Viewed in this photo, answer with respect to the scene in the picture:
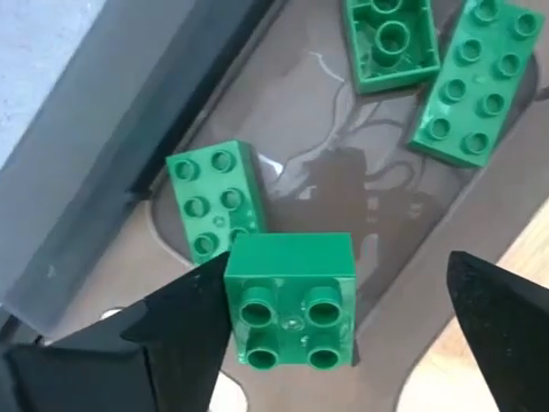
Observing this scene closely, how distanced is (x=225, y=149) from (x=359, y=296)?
3.56 inches

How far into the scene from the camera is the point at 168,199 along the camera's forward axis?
17.8cm

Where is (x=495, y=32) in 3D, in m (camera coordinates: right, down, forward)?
(0.083, -0.065, 0.131)

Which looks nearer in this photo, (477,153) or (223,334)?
(223,334)

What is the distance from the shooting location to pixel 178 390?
7.0 cm

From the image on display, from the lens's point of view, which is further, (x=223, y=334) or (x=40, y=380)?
(x=223, y=334)

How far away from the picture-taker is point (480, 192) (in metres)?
0.16

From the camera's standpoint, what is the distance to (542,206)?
6.06 inches

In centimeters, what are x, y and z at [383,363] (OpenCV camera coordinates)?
(5.2, 7.5, 17.1)

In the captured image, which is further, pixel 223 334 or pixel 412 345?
pixel 412 345

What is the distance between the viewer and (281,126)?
0.17 metres

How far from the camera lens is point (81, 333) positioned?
0.216 feet

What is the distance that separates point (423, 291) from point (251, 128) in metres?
0.11

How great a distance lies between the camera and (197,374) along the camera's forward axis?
7.7 centimetres

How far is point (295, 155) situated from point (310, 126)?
0.01 meters

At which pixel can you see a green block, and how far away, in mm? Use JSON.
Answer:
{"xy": [291, 315], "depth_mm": 92}

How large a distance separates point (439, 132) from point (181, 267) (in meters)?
0.13

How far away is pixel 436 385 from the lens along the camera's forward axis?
0.17 metres
